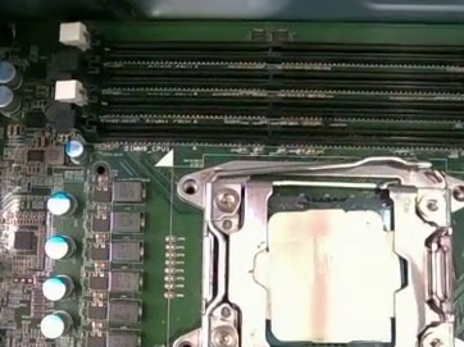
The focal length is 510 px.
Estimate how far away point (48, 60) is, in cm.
19.0
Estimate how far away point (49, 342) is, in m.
0.178
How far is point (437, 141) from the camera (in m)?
0.178
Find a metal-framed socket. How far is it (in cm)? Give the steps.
Location: (221, 281)
Edge pixels: (203, 281), (453, 274)
Apparent size = √((453 - 203)² + (281 - 274)²) = 250 px
Actual size ≈ 8.4 cm
Distance = focal length × actual size / apparent size = 510 × 8.4 / 250 = 17.1 cm
